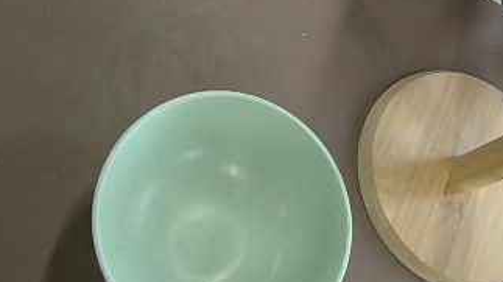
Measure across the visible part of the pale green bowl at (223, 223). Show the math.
Actual size ≈ 13.3 cm
Opposite edges: (94, 225), (351, 225)
Size in the image = 351 - 94 = 257 px
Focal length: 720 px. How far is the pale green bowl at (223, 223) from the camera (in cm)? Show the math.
Distance from the camera = focal length · actual size / size in the image = 720 · 13.3 / 257 = 37.3 cm
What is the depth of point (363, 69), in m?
0.49
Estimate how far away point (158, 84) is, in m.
0.43
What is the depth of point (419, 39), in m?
0.52
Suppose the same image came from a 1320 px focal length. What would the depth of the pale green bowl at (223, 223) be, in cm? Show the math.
Distance from the camera = focal length · actual size / size in the image = 1320 · 13.3 / 257 = 68.3 cm
